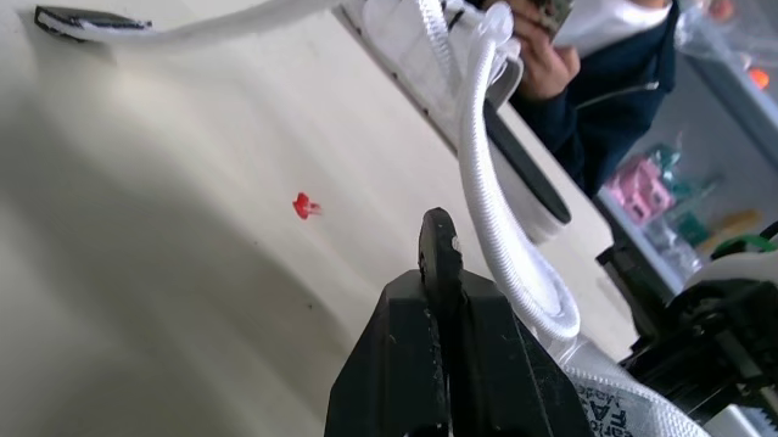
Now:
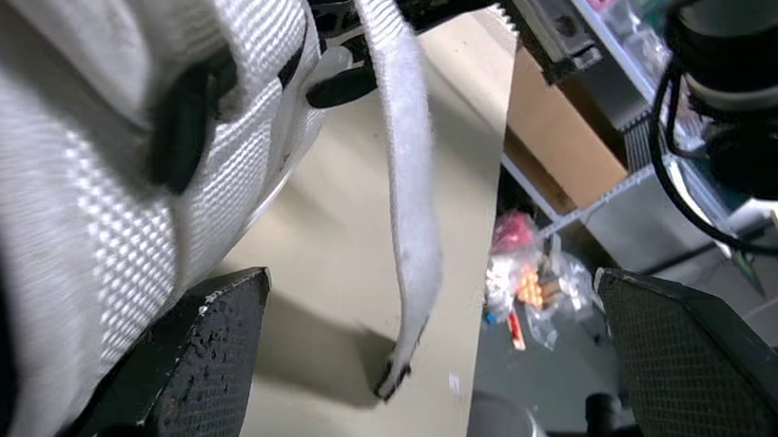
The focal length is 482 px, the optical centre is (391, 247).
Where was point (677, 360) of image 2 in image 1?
on the gripper
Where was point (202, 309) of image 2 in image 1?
on the gripper
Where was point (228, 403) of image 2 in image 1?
on the gripper
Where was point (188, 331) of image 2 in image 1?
on the gripper
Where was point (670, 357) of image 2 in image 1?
on the gripper
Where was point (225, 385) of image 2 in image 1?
on the gripper
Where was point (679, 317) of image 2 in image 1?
on the gripper
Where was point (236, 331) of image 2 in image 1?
on the gripper
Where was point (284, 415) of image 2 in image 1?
out of view
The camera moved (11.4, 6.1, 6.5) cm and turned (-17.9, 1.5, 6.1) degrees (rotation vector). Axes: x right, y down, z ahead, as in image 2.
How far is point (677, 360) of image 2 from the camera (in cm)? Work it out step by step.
In image 1: it moves with the camera, so can't triangulate
Estimated depth ≈ 7.3 cm
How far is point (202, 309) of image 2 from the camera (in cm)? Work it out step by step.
In image 1: it moves with the camera, so can't triangulate
Estimated depth ≈ 7.0 cm
